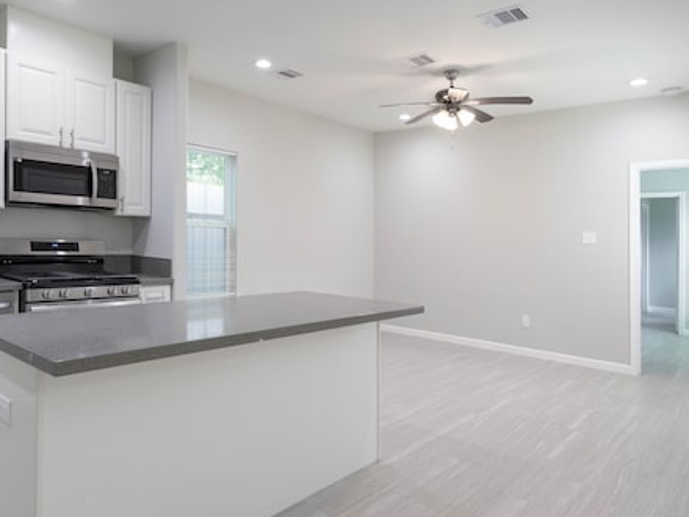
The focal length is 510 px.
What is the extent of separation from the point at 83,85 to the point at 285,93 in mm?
2152

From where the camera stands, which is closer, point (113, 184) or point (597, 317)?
point (113, 184)

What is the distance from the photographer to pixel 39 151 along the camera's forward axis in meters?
3.30

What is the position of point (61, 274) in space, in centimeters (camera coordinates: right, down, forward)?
(-203, 12, 345)

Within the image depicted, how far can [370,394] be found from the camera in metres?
2.86

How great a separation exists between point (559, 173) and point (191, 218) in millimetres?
3960

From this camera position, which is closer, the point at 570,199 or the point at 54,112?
the point at 54,112

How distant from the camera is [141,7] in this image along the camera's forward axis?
10.6 ft

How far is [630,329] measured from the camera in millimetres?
5336

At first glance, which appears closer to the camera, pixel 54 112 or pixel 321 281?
pixel 54 112

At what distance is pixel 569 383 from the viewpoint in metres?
4.86

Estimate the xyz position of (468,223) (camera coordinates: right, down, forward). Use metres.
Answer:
(1.49, -0.43, 6.35)

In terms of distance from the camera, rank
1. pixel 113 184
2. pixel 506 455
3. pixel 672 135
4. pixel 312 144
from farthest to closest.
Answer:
pixel 312 144 → pixel 672 135 → pixel 113 184 → pixel 506 455

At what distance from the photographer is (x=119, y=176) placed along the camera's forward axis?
3769 mm

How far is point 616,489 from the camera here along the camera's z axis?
279cm

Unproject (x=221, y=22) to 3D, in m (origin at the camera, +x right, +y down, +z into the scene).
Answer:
(-0.88, -1.67, 3.49)

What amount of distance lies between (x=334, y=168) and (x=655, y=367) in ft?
13.5

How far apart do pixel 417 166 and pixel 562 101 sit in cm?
190

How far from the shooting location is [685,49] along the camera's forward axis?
159 inches

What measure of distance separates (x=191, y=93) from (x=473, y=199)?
3516 mm

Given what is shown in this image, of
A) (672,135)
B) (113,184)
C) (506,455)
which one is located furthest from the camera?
(672,135)

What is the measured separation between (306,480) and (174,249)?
2.13m

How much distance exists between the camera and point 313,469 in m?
2.51
